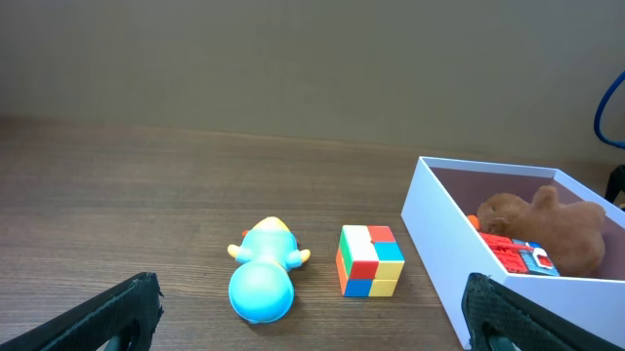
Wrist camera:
[request] Which way, right or left in the image, would the blue duck toy be shoved if the colour cube @ column 369, row 258 were pushed straight into it?
[reply] left
[request] To pan the camera from the blue duck toy toward the colour cube @ column 369, row 258, which way should it not turn, right or left?
[reply] left
